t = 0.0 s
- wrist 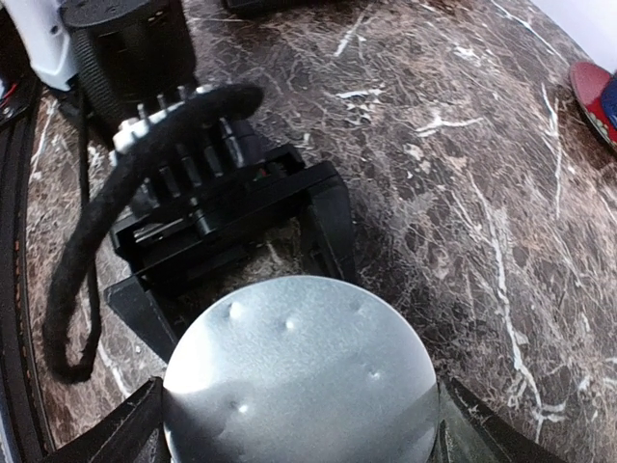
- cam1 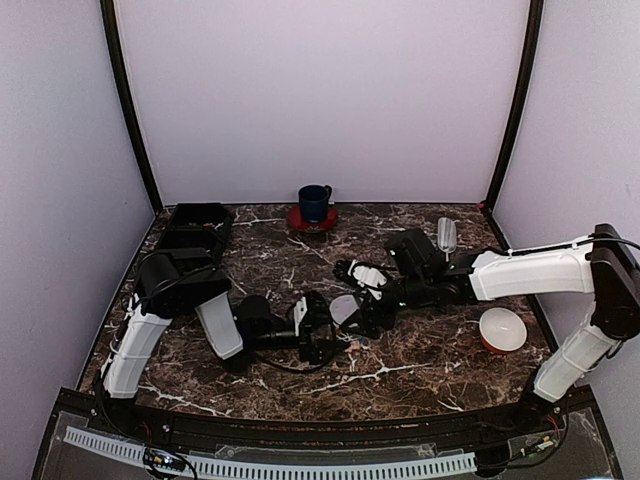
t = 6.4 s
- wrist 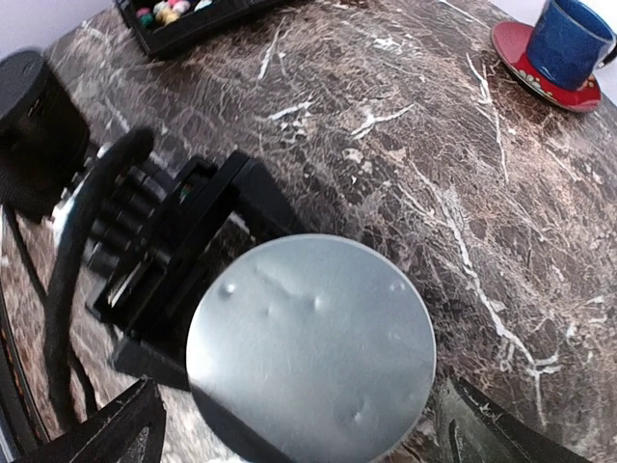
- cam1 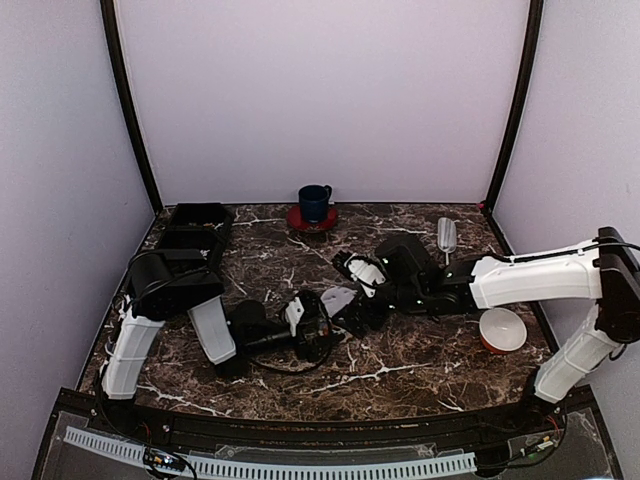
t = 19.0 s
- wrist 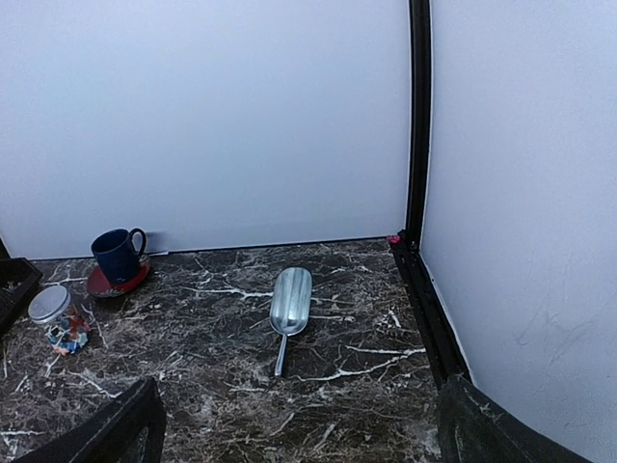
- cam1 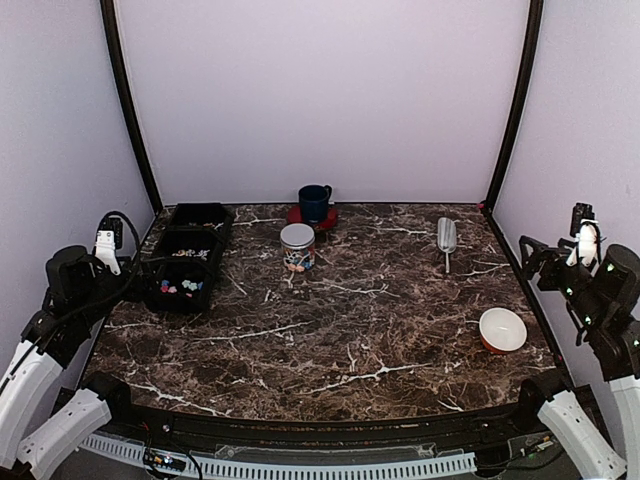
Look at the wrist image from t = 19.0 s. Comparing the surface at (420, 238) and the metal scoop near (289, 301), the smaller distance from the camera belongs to the metal scoop near (289, 301).
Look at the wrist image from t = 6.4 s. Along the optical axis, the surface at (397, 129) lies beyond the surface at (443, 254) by 42 millimetres.
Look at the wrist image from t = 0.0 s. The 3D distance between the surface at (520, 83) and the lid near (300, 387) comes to 350 millimetres.
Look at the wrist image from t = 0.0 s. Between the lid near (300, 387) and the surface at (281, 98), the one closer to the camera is the lid near (300, 387).
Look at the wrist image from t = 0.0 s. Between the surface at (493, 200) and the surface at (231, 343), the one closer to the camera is the surface at (231, 343).
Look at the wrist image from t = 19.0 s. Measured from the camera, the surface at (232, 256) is 683 millimetres away.
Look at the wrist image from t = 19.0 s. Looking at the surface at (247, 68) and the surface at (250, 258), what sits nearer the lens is the surface at (247, 68).
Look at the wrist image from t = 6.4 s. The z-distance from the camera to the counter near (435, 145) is 252 millimetres.
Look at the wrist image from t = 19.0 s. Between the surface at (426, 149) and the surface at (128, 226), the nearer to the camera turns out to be the surface at (426, 149).
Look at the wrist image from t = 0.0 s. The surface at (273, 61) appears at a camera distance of 277 millimetres.
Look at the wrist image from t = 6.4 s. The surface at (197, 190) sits 153 millimetres from the camera.
